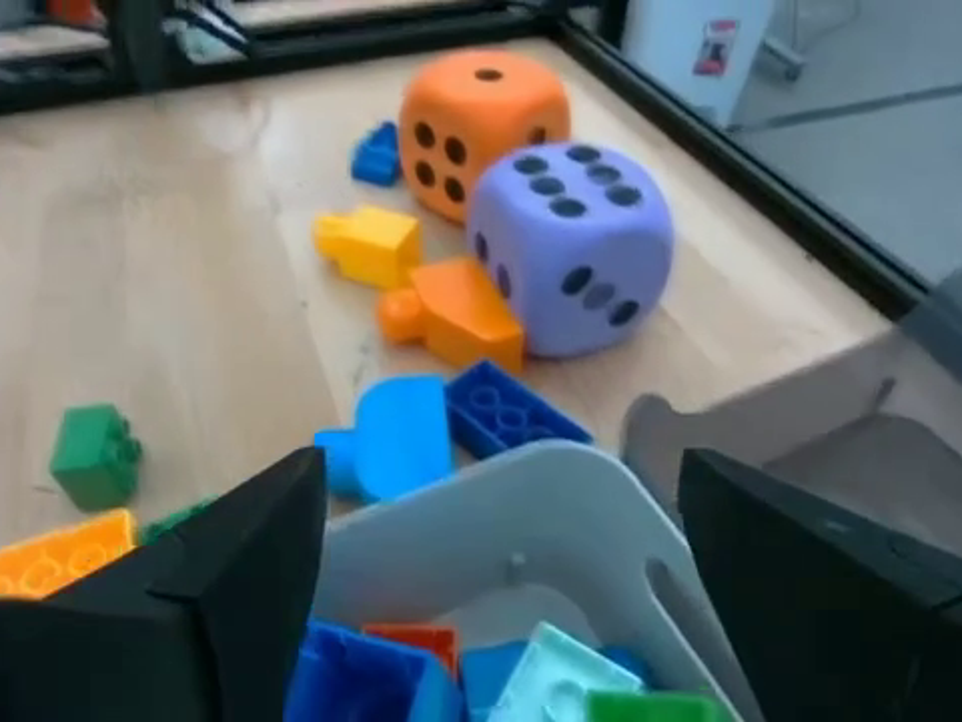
Which direction, left or right, in the image should the plastic block @ (39, 564) be carried to place it onto the orange block @ (449, 311)?
Right
A person stands opposite the camera, facing it. Is 'reach left from the plastic block @ (39, 564)' the right advice for getting the orange block @ (449, 311)?
Yes
Plotting raw top-origin pixel (x, y) centers on a standard y-up chart, which point sits nearer the chart's bottom, the green block @ (97, 450) or the plastic block @ (39, 564)?
The green block
For the green block @ (97, 450) to be kept by the crop, which half of the frame should be trimmed off, right or left?
Right
Which is nearer to bumping into the top border of the picture: the orange block @ (449, 311) or the plastic block @ (39, 564)?
The orange block
